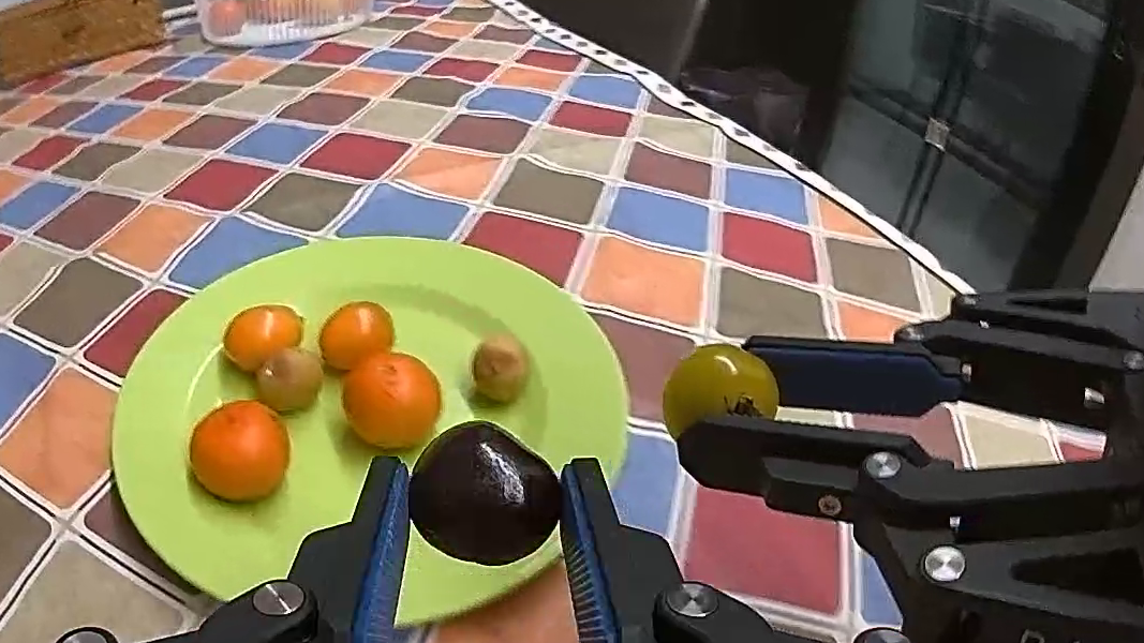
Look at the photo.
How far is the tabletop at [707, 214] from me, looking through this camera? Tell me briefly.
About 43.5 cm.
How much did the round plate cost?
Can't tell from the photo
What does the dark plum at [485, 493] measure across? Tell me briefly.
I'd say 2.9 cm.
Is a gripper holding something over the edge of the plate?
Yes
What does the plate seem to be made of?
Plastic, by the look of it
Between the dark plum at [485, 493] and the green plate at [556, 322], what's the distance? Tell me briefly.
Best guess: 20.0 cm.
